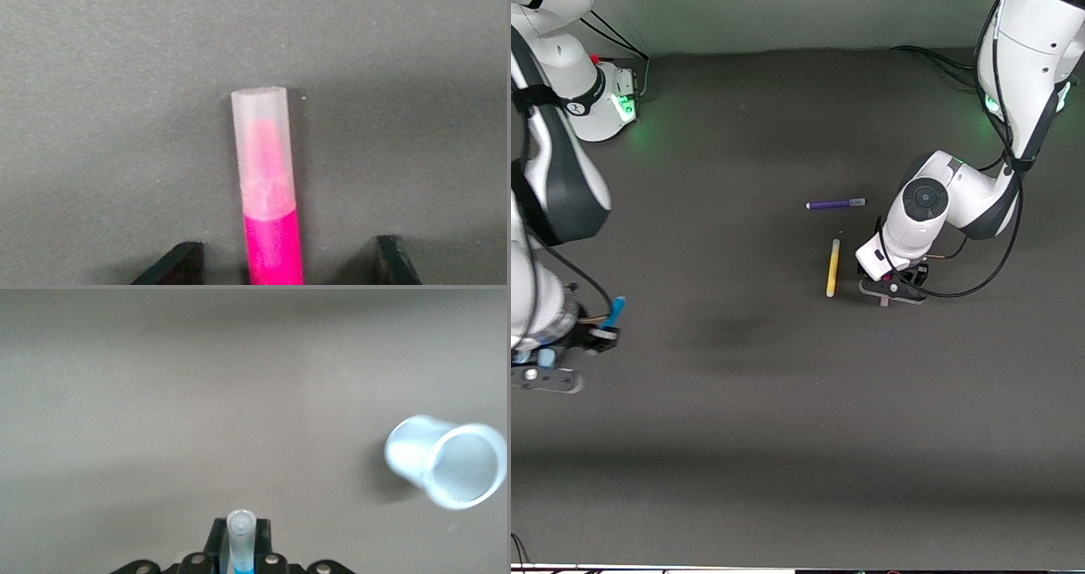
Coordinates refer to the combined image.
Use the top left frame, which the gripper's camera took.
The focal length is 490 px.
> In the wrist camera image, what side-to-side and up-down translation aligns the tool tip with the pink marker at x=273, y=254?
left: 0.2 cm, up: 1.9 cm
